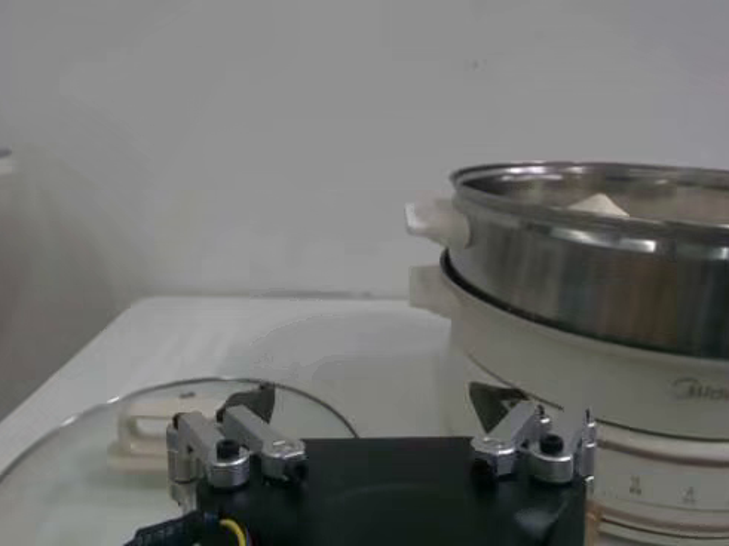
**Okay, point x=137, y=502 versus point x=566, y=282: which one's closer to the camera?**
point x=566, y=282

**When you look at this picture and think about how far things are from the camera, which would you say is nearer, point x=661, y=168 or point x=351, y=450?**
point x=351, y=450

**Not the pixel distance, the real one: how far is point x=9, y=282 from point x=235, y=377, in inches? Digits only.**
18.2

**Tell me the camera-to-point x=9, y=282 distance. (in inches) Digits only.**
28.3

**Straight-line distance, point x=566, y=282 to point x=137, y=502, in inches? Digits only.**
13.2

